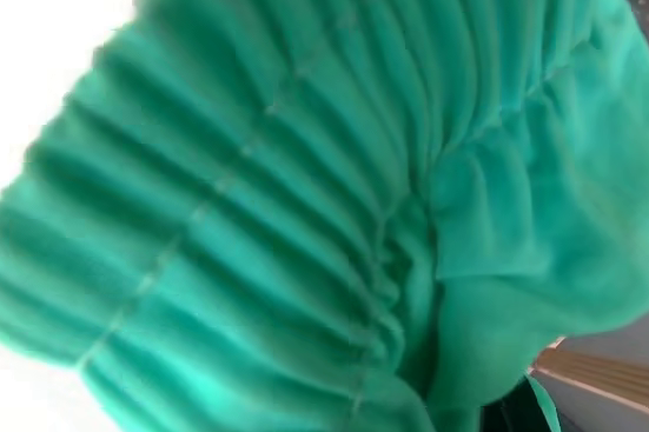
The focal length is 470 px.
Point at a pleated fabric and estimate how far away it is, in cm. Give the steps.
Pixel: (408, 238)
Edge pixels: (133, 20), (555, 336)
Size in the image = √((555 - 133)² + (336 - 20)²) = 527 px
Physical size ≈ 7.6 cm
Distance = focal length · physical size / size in the image = 470 · 7.6 / 527 = 6.8 cm
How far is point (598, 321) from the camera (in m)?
0.078
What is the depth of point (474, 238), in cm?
7.2
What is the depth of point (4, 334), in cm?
6.0
